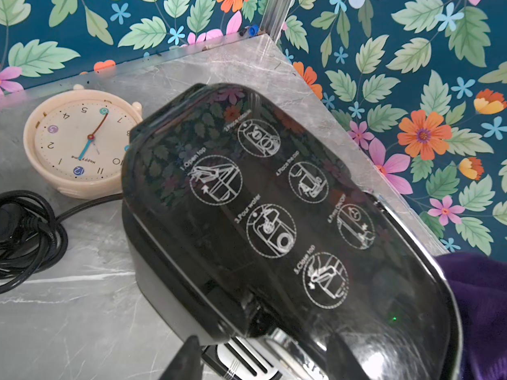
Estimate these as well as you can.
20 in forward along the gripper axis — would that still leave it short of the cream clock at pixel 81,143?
No.
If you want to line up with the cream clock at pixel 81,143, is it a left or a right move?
left
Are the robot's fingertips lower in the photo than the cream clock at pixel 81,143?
Yes.
